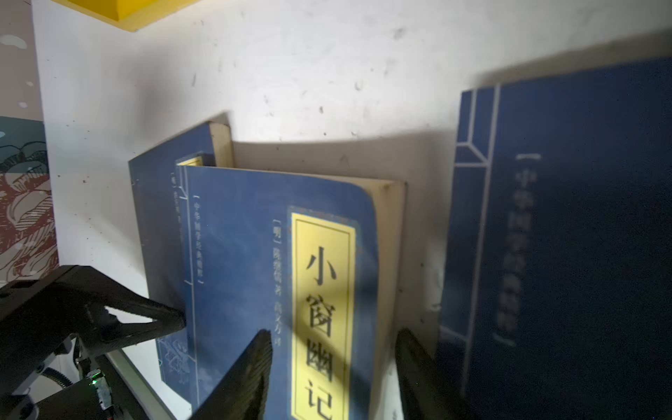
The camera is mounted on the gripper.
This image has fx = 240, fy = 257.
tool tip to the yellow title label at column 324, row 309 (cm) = 1.4
